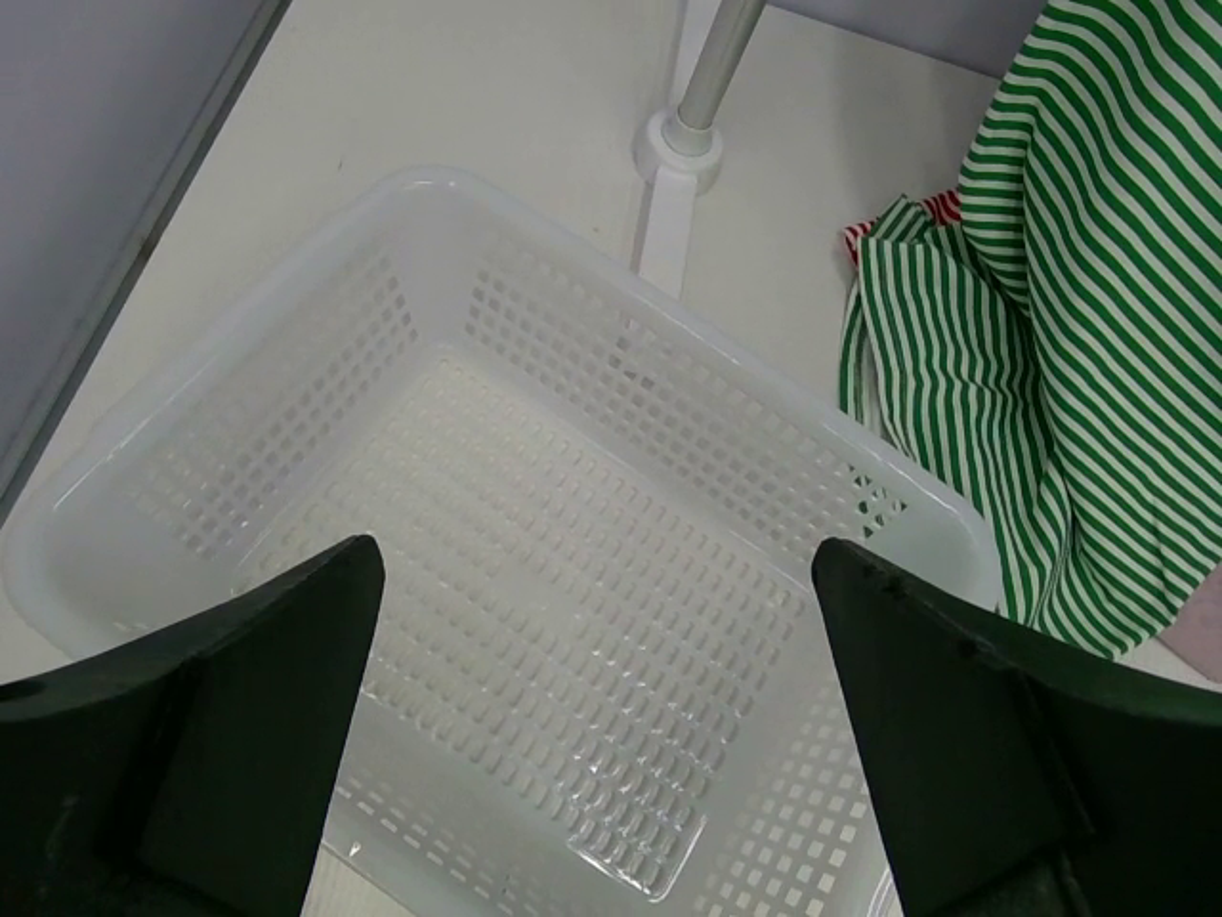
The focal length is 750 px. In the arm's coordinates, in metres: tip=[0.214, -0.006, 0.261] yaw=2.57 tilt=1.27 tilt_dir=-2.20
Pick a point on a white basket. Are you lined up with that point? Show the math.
White basket: at (600, 726)
Spot straight below the gripper: (516, 691)
Error right in the picture ~ 0.044 m
Error up in the picture ~ -0.016 m
Picture right, in the arm's axes = (cos(yaw), sin(yaw)) = (cos(2.57), sin(2.57)) = (-0.841, 0.541)
Picture up, in the arm's axes = (-sin(yaw), cos(yaw)) = (-0.541, -0.841)
Move = error right * picture right + error up * picture up = 0.044 * (-0.841, 0.541) + (-0.016) * (-0.541, -0.841) = (-0.028, 0.037) m
New position = tip + move = (0.214, -0.006) + (-0.028, 0.037) = (0.186, 0.031) m
Distance to move = sqrt((-0.028)**2 + 0.037**2) = 0.046 m
Lined up (within 0.02 m)? 0.046 >= 0.02, so no
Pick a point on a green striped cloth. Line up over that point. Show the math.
Green striped cloth: at (1007, 392)
Spot straight below the gripper: (516, 691)
Error right in the picture ~ 0.301 m
Error up in the picture ~ 0.191 m
Picture right, in the arm's axes = (cos(yaw), sin(yaw)) = (cos(2.57), sin(2.57)) = (-0.841, 0.541)
Picture up, in the arm's axes = (-sin(yaw), cos(yaw)) = (-0.541, -0.841)
Move = error right * picture right + error up * picture up = 0.301 * (-0.841, 0.541) + 0.191 * (-0.541, -0.841) = (-0.356, 0.002) m
New position = tip + move = (0.214, -0.006) + (-0.356, 0.002) = (-0.142, -0.004) m
Distance to move = sqrt((-0.356)**2 + 0.002**2) = 0.356 m
Lined up before moving (within 0.02 m)? 0.356 >= 0.02, so no
